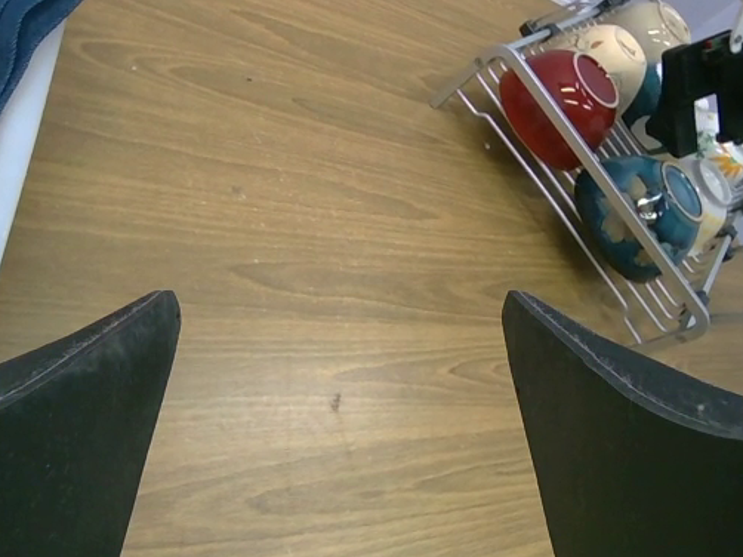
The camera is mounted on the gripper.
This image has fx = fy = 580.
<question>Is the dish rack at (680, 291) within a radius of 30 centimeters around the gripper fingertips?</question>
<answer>no</answer>
